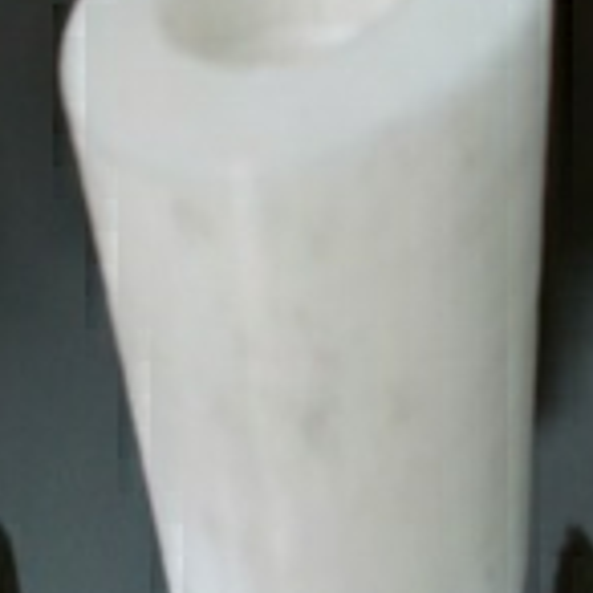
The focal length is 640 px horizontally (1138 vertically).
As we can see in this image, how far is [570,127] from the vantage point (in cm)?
9.2

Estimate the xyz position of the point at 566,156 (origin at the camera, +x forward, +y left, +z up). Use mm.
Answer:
(93, -38, 11)

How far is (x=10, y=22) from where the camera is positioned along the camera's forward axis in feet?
0.30

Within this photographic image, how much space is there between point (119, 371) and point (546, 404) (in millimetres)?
68

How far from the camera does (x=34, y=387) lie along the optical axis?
10.6cm

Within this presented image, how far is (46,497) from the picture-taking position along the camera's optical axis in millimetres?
112

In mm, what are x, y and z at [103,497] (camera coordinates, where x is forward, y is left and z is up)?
(111, 34, -20)

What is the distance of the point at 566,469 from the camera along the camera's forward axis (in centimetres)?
10.6

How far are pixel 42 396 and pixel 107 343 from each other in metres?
0.01

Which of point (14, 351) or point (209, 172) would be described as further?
point (14, 351)

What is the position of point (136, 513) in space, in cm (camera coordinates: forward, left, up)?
(11.2, 2.8, -2.1)

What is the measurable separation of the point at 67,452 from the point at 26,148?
0.103ft

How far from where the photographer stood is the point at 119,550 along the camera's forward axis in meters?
0.11

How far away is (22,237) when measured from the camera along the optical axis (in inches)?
3.91

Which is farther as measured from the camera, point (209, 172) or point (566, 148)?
point (566, 148)

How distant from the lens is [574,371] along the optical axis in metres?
0.10

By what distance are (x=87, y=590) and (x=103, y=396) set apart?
0.079ft

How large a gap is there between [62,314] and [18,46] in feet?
0.08

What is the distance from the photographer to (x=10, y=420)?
0.355ft
